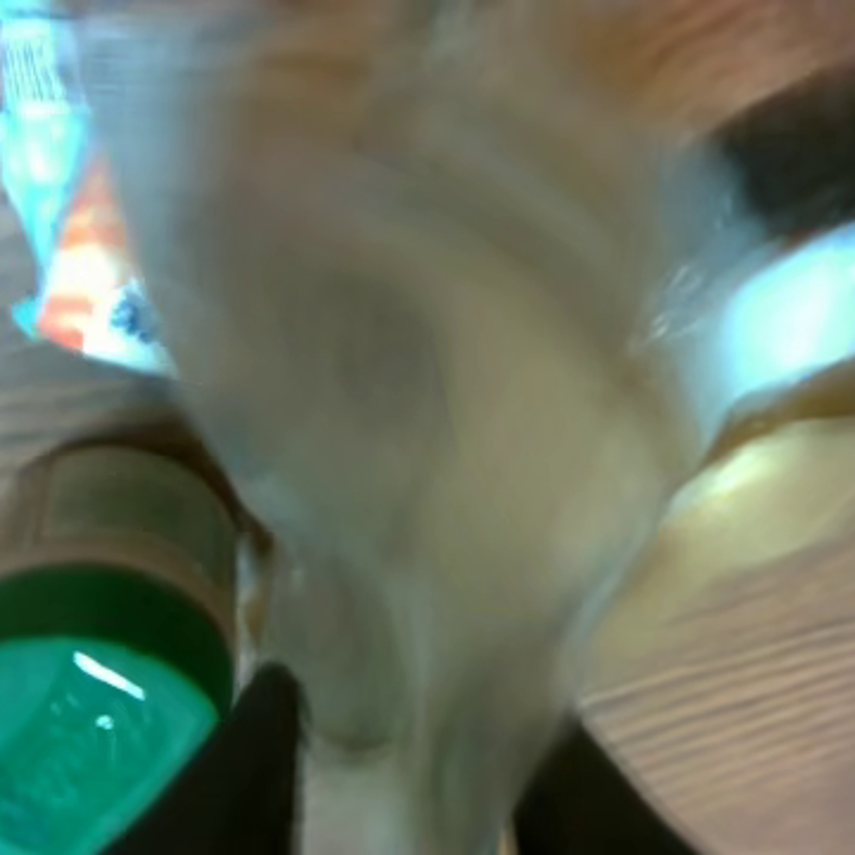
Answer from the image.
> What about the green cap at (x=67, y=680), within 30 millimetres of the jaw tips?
no
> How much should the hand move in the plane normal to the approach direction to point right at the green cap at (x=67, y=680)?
66 millimetres left, 30 millimetres down
